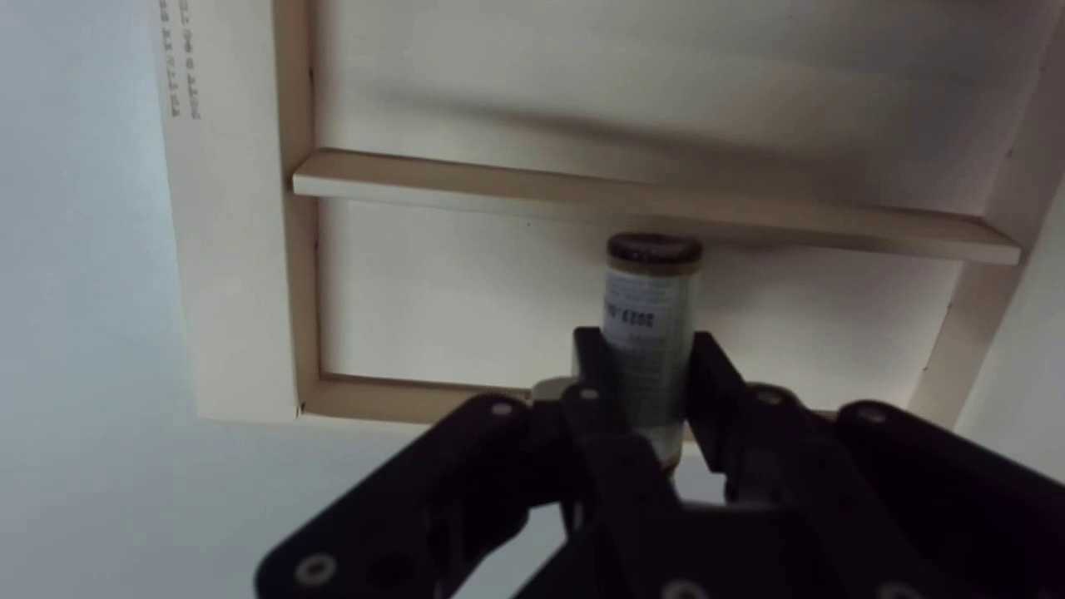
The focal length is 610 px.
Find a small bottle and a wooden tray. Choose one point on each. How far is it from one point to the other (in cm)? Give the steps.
Small bottle: at (651, 321), depth ≈ 15.7 cm
Wooden tray: at (238, 275), depth ≈ 20.1 cm
Difference across the image ≈ 12.9 cm
Depth difference = 20.1 - 15.7 = 4.4 cm
Distance = √(difference across the image² + depth difference²) = √(12.9² + 4.4²) = 13.6 cm
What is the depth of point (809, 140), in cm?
20.8
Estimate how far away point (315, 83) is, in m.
0.194
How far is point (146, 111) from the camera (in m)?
0.200
